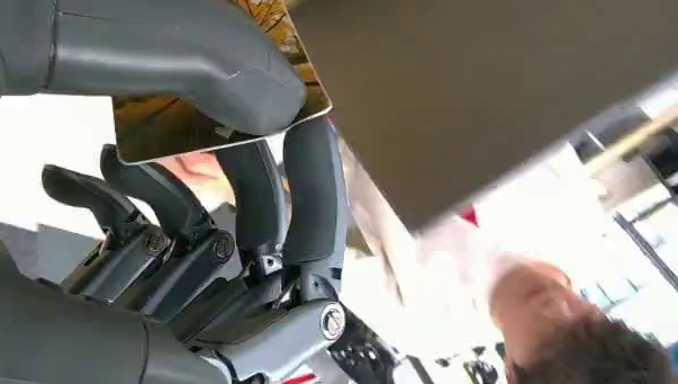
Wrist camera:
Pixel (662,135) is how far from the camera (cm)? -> Somewhere near 273.3 cm.
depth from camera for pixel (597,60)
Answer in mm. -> 292 mm.
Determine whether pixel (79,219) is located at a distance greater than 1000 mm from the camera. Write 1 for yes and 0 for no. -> 0
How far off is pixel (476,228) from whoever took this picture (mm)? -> 854 mm.
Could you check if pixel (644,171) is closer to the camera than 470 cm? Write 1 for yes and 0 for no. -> 1
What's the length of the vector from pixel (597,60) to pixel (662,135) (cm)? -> Roughly 290.9 cm.
